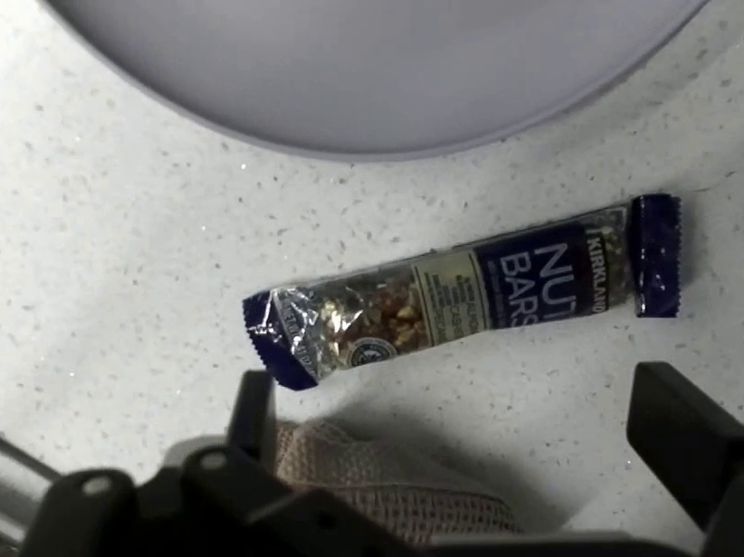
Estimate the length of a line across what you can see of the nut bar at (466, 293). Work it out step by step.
Physical size ≈ 16.2 cm
Edges: (250, 335), (679, 252)
Size in the image = √((679 − 250)² + (335 − 252)²) = 437 px
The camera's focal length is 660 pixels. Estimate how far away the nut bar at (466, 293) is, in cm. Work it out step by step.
Distance from the camera = focal length × physical size / size in the image = 660 × 16.2 / 437 = 24.5 cm
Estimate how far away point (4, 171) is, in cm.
23.8
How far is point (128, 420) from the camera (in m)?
0.280
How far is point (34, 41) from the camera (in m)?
0.222
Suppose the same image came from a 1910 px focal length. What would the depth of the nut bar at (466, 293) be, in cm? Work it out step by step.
Distance from the camera = focal length × physical size / size in the image = 1910 × 16.2 / 437 = 70.8 cm
